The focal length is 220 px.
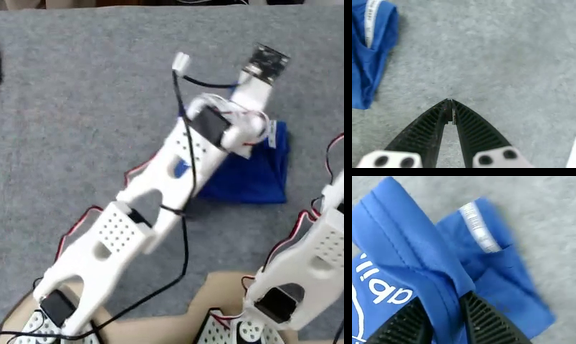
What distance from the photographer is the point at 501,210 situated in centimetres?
25.2

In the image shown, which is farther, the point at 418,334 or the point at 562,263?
the point at 562,263

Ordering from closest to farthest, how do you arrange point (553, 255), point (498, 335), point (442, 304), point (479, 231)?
1. point (498, 335)
2. point (442, 304)
3. point (479, 231)
4. point (553, 255)

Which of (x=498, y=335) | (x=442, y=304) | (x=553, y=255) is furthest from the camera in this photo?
(x=553, y=255)

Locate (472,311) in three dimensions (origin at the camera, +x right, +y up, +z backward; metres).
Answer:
(0.004, -0.024, -0.106)

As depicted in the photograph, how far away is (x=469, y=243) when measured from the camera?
0.209 m

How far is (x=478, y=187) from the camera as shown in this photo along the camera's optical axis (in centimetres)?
25.5

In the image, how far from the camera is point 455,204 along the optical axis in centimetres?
24.9

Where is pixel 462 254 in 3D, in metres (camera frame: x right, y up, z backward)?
(-0.002, 0.005, -0.206)

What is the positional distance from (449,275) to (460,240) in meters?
0.093

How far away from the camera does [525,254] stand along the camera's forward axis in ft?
0.796

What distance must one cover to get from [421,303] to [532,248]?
0.549 feet

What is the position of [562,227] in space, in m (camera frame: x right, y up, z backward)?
(0.111, 0.036, -0.253)

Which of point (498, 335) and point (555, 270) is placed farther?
point (555, 270)

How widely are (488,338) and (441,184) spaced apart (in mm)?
205

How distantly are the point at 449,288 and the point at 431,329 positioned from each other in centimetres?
2.3

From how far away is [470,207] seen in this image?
0.692 ft

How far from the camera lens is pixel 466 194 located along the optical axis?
0.253m

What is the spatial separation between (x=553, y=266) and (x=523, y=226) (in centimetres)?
5.3

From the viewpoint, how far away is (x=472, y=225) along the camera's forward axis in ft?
0.686

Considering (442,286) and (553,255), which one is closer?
(442,286)

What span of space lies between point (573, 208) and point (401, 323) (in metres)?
0.238

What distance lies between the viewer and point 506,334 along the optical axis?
0.296 ft
